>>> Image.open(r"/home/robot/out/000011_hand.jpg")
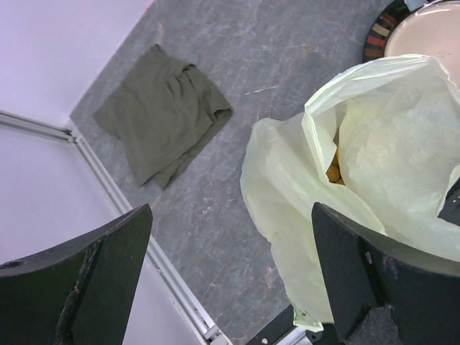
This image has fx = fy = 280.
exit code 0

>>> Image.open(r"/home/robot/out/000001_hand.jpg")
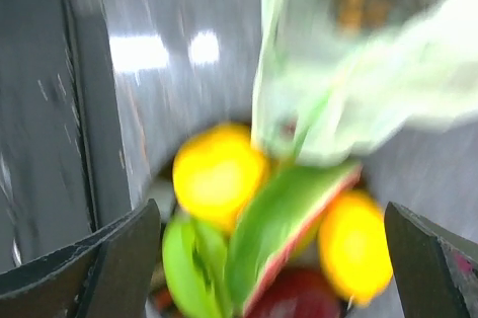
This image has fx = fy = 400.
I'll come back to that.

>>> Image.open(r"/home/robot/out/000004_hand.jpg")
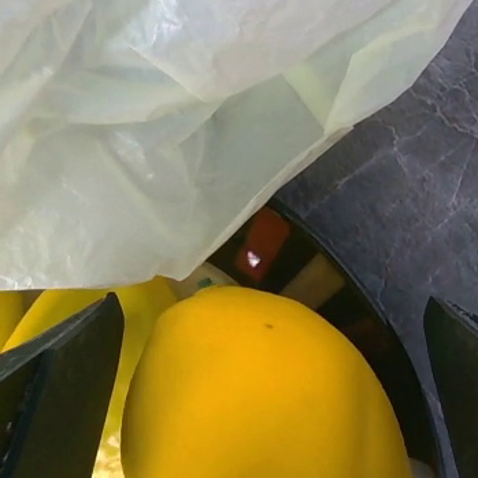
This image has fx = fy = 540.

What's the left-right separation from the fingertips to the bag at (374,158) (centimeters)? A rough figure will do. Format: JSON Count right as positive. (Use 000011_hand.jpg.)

{"right_cm": 14}

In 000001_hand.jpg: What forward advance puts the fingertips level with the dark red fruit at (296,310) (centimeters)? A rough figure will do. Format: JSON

{"value_cm": 3}

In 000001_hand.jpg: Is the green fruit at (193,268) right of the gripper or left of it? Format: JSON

{"value": "left"}

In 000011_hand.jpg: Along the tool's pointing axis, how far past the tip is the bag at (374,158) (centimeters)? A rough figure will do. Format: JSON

{"value_cm": 10}

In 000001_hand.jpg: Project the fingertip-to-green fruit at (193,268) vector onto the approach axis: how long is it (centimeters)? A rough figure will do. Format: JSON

{"value_cm": 6}

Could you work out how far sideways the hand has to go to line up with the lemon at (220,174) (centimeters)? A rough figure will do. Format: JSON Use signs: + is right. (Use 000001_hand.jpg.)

{"right_cm": -4}

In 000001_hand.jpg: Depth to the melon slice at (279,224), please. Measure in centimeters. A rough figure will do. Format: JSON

{"value_cm": 27}

